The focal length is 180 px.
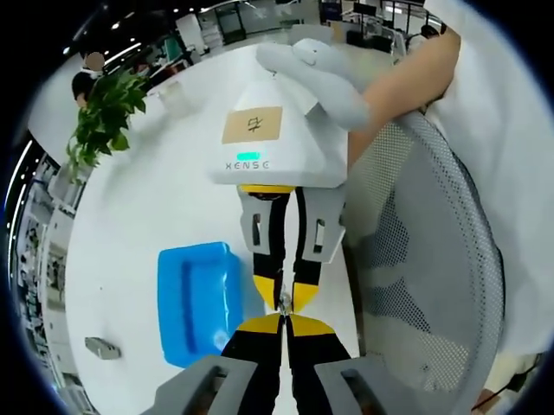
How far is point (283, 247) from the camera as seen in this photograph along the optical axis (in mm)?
164

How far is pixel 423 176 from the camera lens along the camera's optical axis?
0.153 m

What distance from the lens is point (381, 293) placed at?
0.699 feet

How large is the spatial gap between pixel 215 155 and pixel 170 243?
11.43 inches

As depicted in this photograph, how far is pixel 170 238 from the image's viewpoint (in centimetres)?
28.6

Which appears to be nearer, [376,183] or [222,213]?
[376,183]

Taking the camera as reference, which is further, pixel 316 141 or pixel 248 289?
pixel 248 289

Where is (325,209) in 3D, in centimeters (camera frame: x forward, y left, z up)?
(12.7, -2.7, 1.1)

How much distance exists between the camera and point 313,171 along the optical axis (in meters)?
0.062

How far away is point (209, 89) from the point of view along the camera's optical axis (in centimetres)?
51.5

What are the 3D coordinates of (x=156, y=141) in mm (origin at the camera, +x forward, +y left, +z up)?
(432, 426, 275)

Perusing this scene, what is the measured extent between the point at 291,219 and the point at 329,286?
0.110m

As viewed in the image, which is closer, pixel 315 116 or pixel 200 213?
pixel 315 116

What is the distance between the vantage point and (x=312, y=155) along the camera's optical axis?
0.199 ft

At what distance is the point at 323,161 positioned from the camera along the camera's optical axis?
0.063m

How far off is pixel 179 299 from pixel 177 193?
0.213m

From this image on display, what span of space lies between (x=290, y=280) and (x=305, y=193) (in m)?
0.146
